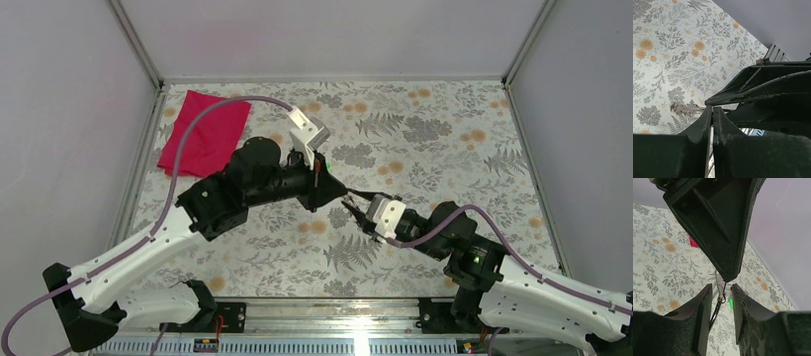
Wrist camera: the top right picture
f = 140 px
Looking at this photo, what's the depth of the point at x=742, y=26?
Looks like 68.4 centimetres.
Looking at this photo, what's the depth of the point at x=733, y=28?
Looks like 64.7 centimetres.
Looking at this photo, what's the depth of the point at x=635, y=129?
Looks like 36.3 centimetres.
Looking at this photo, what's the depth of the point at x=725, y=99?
Looks like 15.4 centimetres.
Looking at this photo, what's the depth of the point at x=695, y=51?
Looks like 52.1 centimetres.
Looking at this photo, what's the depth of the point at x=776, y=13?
Looks like 62.2 centimetres.
